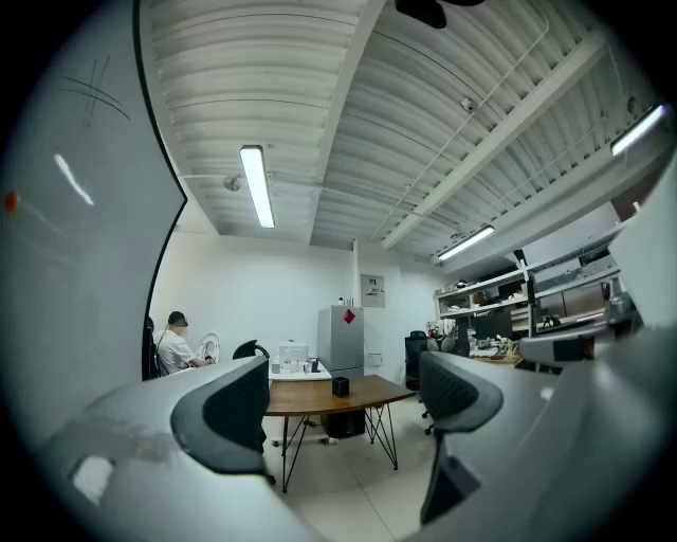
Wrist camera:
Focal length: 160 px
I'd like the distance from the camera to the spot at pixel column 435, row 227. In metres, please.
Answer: 2.59
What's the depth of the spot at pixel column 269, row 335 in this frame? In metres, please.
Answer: 2.25
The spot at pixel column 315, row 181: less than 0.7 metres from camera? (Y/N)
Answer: N
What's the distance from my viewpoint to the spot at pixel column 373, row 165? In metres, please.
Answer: 1.59
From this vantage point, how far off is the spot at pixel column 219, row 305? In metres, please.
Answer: 2.17
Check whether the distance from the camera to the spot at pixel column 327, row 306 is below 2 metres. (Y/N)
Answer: N
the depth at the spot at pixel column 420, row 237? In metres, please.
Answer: 2.94
